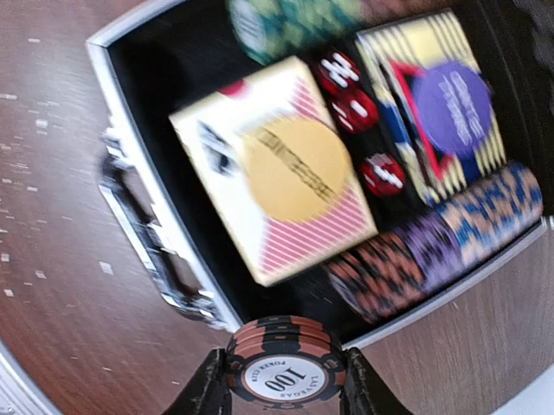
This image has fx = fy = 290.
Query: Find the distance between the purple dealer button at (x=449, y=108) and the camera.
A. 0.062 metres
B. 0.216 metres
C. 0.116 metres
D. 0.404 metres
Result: C. 0.116 metres
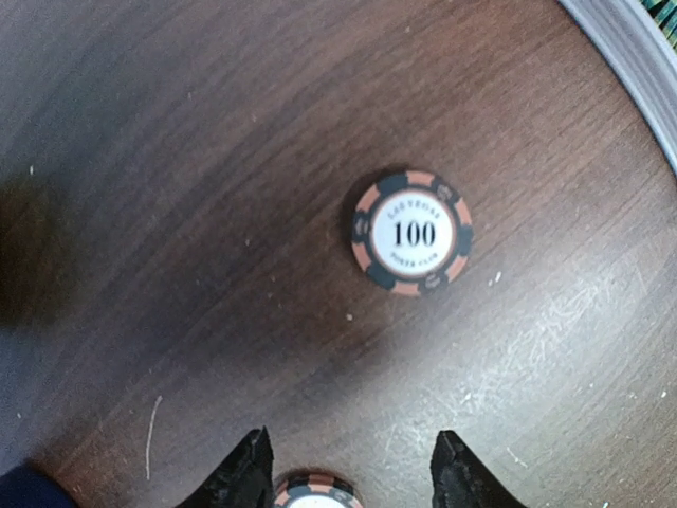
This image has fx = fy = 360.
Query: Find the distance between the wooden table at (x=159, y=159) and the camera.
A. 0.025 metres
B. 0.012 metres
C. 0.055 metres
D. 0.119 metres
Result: D. 0.119 metres
